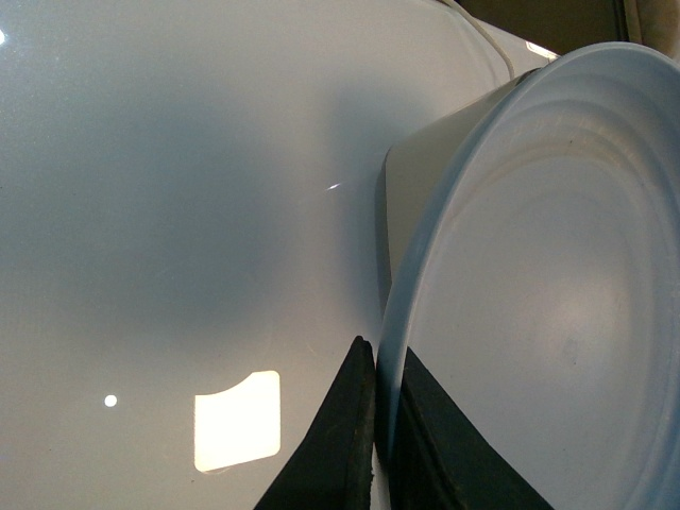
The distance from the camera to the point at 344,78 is 44 cm.
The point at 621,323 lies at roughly 17 cm from the camera.
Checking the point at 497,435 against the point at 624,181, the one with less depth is the point at 497,435.
